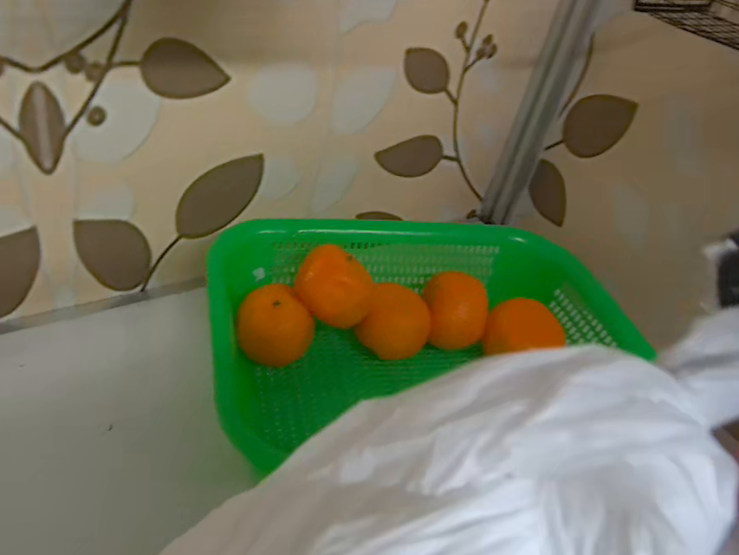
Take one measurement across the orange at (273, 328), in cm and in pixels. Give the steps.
Actual size ≈ 7.1 cm
Opposite edges: (247, 296), (298, 359)
Size in the image = √((298 − 247)² + (359 − 296)²) = 81 px
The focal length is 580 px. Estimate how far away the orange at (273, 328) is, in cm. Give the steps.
Depth = focal length × actual size ÷ size in the image = 580 × 7.1 ÷ 81 = 50.8 cm
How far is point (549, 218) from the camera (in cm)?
79.8
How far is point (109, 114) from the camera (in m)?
0.506
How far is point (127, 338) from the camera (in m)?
0.552
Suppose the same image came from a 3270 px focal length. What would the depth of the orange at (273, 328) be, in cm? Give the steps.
Depth = focal length × actual size ÷ size in the image = 3270 × 7.1 ÷ 81 = 286.6 cm
